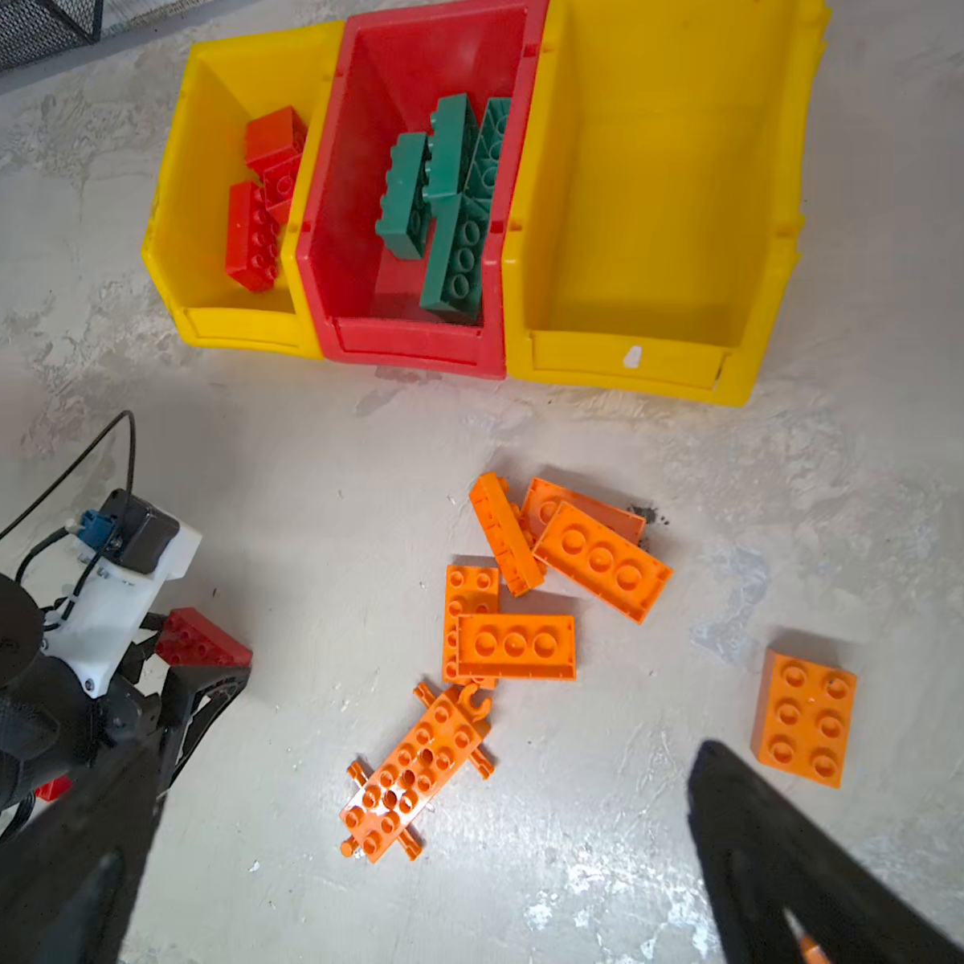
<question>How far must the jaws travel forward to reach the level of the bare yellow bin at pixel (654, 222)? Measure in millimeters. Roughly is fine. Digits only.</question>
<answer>279</answer>
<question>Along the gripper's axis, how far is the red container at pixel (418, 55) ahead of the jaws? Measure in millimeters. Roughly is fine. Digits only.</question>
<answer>329</answer>
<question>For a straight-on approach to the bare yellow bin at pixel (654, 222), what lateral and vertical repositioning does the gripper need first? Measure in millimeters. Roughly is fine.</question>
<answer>138 right; 68 up</answer>
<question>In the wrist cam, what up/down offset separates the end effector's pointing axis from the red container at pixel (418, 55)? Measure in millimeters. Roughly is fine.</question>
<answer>150 up</answer>
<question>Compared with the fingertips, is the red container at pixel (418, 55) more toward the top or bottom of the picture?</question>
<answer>top</answer>
